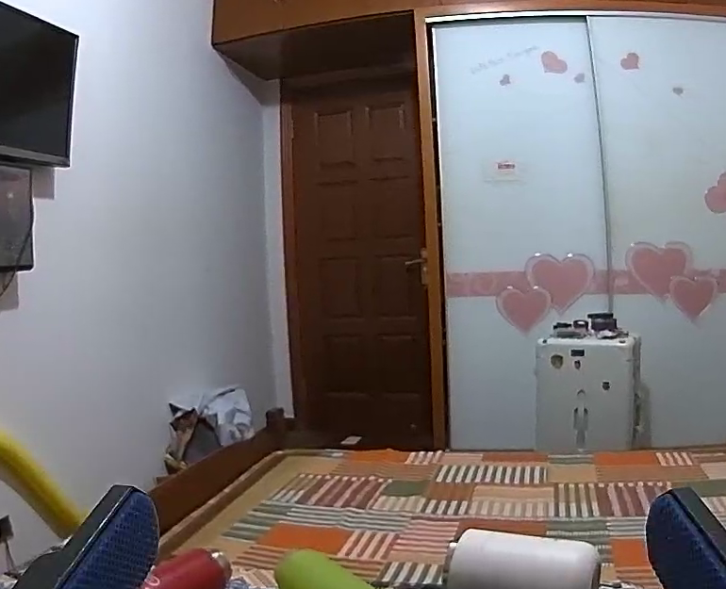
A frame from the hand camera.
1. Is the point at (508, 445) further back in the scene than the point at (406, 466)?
Yes
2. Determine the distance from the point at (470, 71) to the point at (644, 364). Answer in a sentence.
I'd say 1.44m.
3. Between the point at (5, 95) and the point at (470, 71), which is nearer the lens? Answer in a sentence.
The point at (5, 95) is nearer the lens.
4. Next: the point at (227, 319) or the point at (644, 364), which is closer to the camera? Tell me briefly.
the point at (644, 364)
